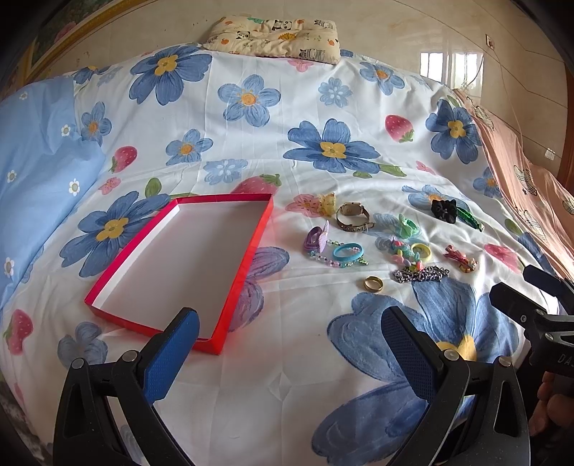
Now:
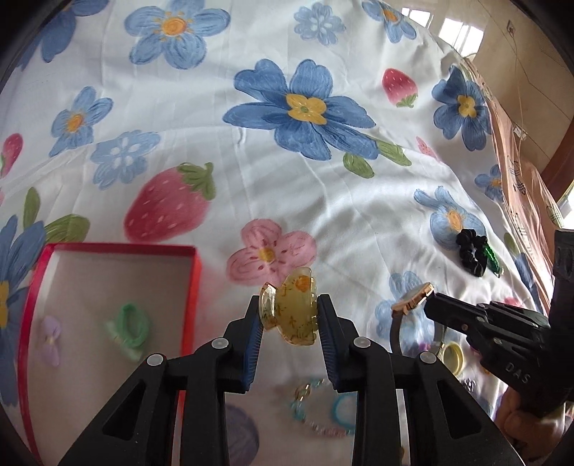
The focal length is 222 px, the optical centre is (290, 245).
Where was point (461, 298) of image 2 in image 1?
[433, 231]
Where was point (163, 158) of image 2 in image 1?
[250, 172]
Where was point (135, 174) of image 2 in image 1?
[233, 179]
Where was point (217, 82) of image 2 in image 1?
[277, 136]
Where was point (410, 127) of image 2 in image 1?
[411, 155]
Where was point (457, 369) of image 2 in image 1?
[426, 258]
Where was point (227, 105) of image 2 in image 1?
[285, 149]
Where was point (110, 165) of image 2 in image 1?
[216, 173]
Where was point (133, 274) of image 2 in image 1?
[237, 208]
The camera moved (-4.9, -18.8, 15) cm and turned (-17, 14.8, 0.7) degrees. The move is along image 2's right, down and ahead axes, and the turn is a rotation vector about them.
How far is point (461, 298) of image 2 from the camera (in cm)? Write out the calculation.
In image 1: (433, 231)
Lens distortion: too large to triangulate
Depth by eye ≈ 19.1 cm
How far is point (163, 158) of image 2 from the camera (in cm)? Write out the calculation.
In image 1: (250, 172)
Lens distortion: too large to triangulate
Depth by eye ≈ 22.9 cm
